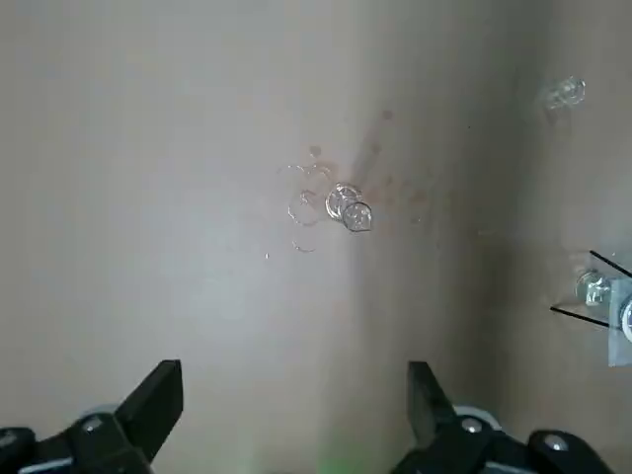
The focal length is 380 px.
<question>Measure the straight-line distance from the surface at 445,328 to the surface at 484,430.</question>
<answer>Approximately 59.9 cm.</answer>
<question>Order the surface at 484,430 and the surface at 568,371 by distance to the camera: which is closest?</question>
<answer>The surface at 484,430.</answer>
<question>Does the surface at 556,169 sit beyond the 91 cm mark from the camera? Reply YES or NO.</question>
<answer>NO.</answer>
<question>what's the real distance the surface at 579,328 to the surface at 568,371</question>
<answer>Approximately 8.2 cm.</answer>
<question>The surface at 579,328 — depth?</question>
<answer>Approximately 66.0 cm.</answer>
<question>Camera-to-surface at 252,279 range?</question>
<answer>Approximately 63.5 cm.</answer>
